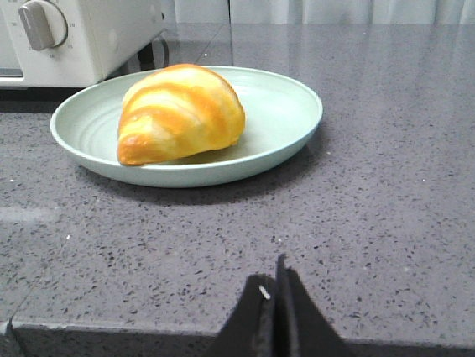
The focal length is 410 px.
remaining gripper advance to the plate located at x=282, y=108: 10 inches
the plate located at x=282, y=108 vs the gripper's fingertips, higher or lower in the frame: higher
